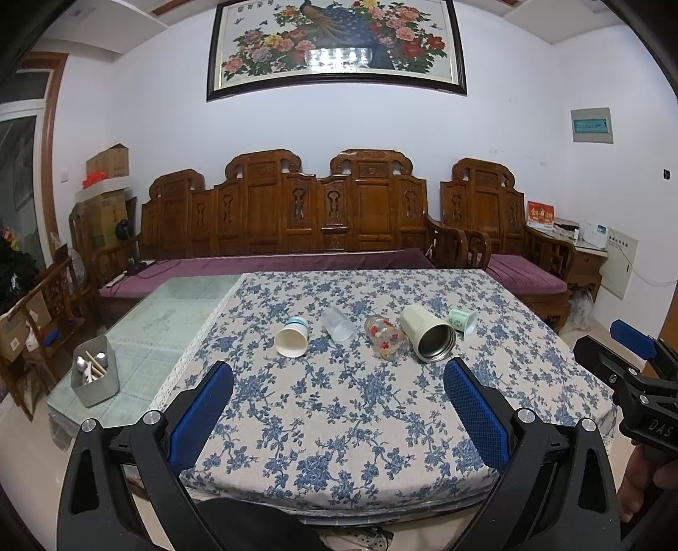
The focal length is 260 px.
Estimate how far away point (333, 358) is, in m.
0.534
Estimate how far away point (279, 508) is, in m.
0.272
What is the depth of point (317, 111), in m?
1.400
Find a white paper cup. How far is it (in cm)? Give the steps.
Location: (290, 341)
Endpoints: (275, 336), (308, 336)
Size in the image = 308 - 275 = 33 px
Actual size ≈ 7.0 cm
Depth = focal length × actual size / size in the image = 260 × 7.0 / 33 = 55.2 cm
